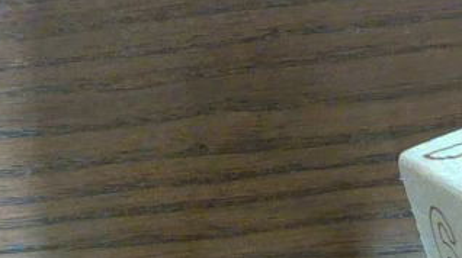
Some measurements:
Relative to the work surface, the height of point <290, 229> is 0 centimeters.
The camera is 9 centimeters above the work surface.
